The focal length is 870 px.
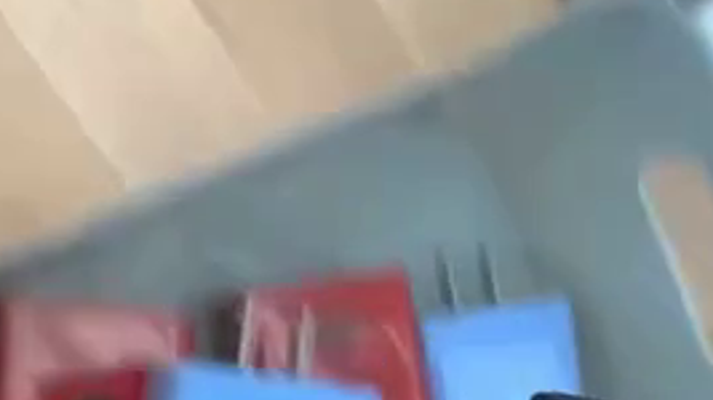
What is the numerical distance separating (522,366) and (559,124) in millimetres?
64

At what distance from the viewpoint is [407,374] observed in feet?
0.693

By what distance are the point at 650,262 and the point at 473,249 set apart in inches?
1.95

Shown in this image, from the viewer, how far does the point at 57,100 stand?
216 mm

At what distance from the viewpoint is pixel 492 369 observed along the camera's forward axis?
221 mm

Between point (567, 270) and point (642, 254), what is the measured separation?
2.8 cm

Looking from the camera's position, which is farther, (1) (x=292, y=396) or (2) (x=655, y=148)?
(2) (x=655, y=148)

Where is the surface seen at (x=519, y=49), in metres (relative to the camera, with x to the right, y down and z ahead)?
(0.035, -0.033, 0.204)

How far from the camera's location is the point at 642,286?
237 millimetres

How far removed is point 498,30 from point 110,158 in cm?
12.8

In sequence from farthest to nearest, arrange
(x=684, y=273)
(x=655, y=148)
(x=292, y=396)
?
(x=684, y=273) → (x=655, y=148) → (x=292, y=396)

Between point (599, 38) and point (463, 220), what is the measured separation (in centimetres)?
7.2

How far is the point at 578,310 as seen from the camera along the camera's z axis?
10.12 inches

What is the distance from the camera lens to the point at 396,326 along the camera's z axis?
212 millimetres

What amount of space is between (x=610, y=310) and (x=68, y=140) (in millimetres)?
153

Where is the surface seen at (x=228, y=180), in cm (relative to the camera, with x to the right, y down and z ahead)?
(-3.4, -0.5, 22.9)

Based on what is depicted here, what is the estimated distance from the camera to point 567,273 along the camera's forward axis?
25.8 centimetres

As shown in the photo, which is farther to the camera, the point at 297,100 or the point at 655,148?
the point at 297,100

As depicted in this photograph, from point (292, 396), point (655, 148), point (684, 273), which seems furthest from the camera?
point (684, 273)

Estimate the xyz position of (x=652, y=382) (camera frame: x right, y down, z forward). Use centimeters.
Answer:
(7.9, 5.0, 24.1)

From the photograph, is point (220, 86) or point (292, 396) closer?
point (292, 396)

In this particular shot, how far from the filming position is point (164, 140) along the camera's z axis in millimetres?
227

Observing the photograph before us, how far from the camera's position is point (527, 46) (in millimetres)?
204
